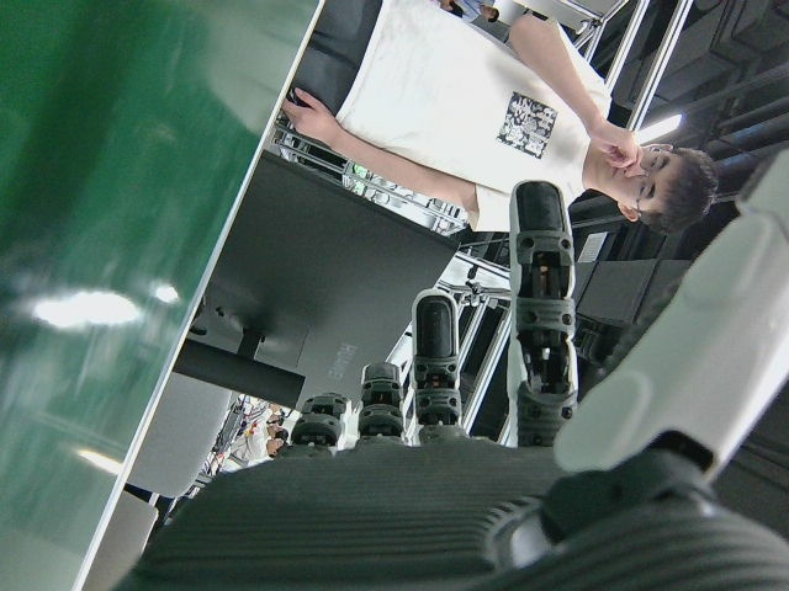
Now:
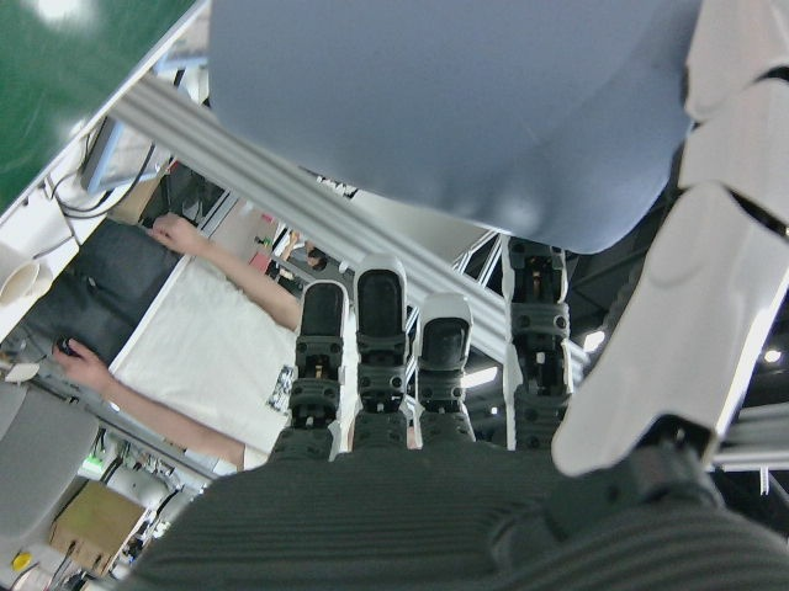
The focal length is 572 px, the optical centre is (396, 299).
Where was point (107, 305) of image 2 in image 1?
[323, 49]
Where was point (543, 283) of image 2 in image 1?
moved
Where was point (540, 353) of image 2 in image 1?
moved
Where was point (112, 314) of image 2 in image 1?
[330, 57]
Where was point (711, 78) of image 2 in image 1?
out of view
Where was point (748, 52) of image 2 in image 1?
out of view
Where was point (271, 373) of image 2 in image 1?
[501, 103]
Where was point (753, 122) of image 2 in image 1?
out of view
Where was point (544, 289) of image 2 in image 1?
moved
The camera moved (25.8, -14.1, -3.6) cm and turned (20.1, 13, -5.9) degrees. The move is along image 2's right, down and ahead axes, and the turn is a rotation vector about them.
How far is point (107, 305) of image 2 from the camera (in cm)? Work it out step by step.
Match in image 1: (323, 49)
Lens distortion: small
Corrected for the turn = (323, 49) rotated by (-20.1, -13, 5.9) degrees = (212, 245)
Shift in x = 212 - 107 = 105 px
Pixels from centre = 212 - 396 = -184 px
Depth = (focal length · move right - pixels from centre · move ahead) / shift = (572 · 25.8 - (-184) · (-3.6)) / 105 = (14757.6 - 662.4) / 105 = 14095.2 / 105 = 134.2 cm
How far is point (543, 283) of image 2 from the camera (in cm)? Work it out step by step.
Match in image 1: it moved, so can't triangulate
Estimated depth ≈ 18.7 cm
